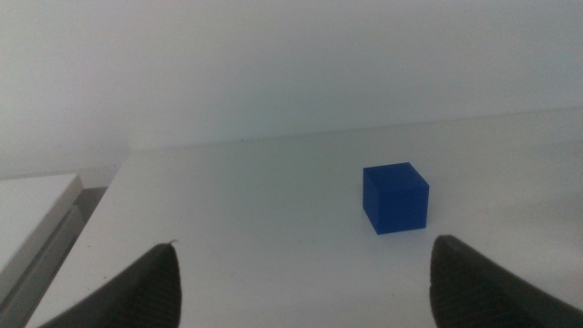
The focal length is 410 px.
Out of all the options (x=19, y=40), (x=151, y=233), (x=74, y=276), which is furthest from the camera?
(x=19, y=40)

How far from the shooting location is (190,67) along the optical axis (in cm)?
57.9

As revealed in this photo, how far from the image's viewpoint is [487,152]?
1.779 feet

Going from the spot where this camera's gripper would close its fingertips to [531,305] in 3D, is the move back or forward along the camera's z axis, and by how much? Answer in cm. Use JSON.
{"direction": "back", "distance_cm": 4.0}

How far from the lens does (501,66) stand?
2.020 feet

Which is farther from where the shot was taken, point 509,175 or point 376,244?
point 509,175

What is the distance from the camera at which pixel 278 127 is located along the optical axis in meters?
0.630

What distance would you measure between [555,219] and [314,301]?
10.14 inches

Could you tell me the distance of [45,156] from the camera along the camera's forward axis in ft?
2.050

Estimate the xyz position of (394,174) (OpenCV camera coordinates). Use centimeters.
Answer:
(9.9, 0.8, 41.1)

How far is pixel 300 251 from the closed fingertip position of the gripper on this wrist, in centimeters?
28.6

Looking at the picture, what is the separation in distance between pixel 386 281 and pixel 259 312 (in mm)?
112

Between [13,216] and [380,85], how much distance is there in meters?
0.510

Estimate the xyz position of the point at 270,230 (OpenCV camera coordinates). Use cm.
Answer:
(-2.7, 6.7, 43.3)

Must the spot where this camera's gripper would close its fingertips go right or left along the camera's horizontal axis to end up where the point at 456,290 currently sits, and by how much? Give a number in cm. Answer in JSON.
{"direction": "right", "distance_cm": 3.6}

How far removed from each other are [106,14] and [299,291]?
43.6 cm

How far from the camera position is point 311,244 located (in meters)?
0.408

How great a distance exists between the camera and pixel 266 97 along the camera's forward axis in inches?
23.91

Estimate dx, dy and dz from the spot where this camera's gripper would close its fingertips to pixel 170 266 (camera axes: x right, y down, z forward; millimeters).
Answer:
(-37, -2, -9)

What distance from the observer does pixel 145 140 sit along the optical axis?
0.625m

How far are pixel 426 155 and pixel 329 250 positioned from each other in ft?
0.750

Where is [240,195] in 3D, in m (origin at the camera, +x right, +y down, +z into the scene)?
(-0.067, 0.035, 0.498)

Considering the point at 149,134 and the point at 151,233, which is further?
the point at 149,134

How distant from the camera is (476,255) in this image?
10.2 cm

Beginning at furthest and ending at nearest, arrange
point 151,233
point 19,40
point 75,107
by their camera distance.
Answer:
point 75,107 → point 19,40 → point 151,233

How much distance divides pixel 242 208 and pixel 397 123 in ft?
0.990

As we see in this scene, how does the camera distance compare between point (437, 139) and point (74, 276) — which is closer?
point (74, 276)
